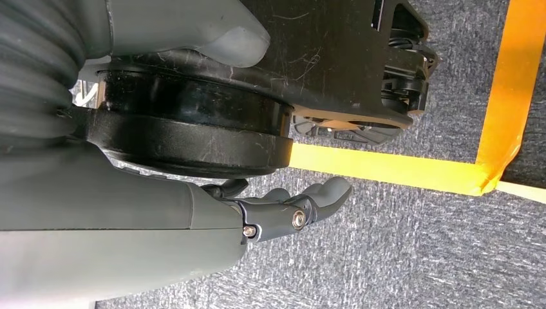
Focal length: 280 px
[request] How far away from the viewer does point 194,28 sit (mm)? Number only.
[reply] 69
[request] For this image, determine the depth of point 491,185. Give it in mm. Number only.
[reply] 273
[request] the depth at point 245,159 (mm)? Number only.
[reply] 86
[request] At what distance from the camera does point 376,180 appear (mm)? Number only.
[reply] 320
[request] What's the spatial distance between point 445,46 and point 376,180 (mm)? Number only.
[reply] 162
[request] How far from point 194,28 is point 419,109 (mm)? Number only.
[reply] 117
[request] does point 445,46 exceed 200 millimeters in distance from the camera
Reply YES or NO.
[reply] YES
